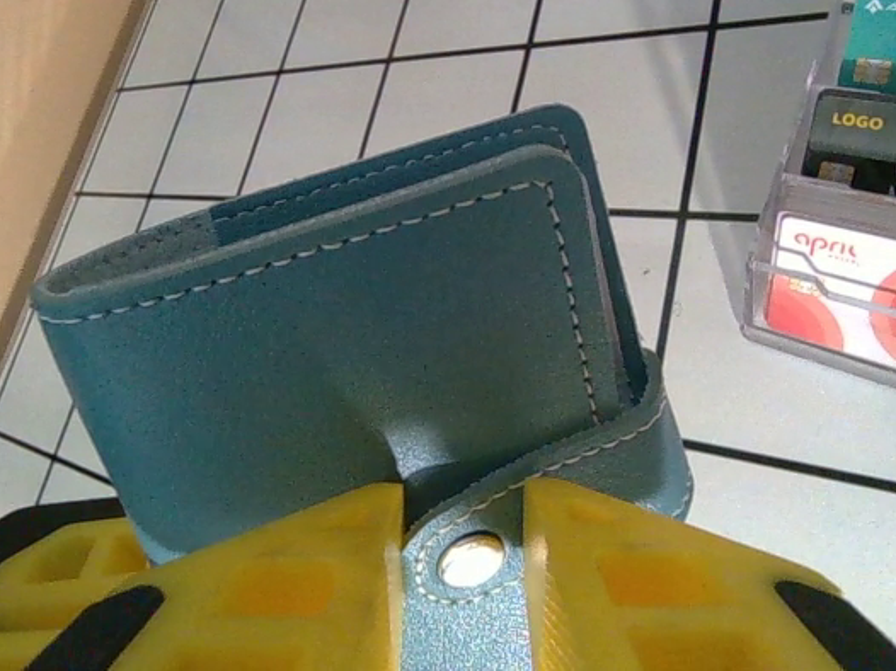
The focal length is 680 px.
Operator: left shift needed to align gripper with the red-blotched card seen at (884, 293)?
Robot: No.
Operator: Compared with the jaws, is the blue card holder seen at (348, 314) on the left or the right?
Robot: Left.
